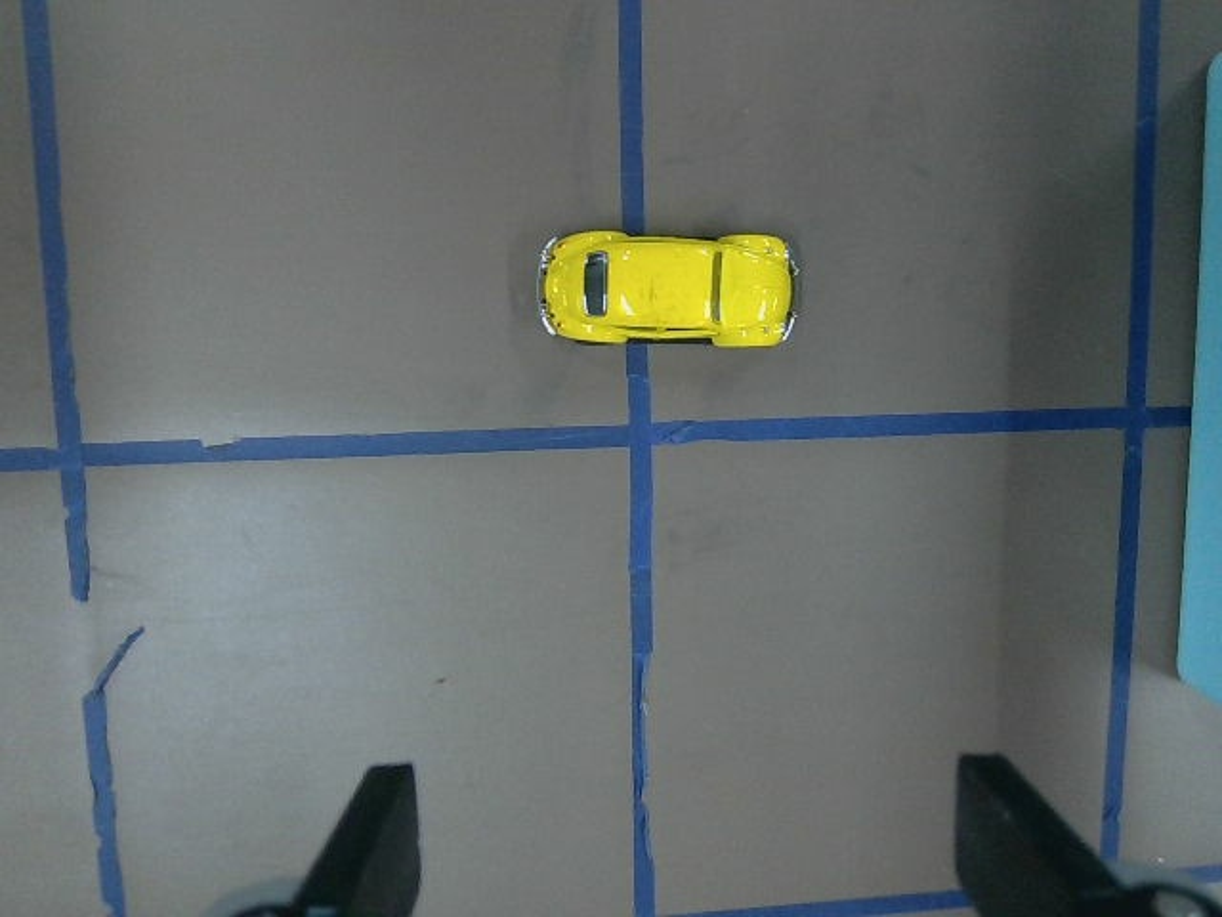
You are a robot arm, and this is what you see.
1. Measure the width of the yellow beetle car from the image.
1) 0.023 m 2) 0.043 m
2) 0.043 m
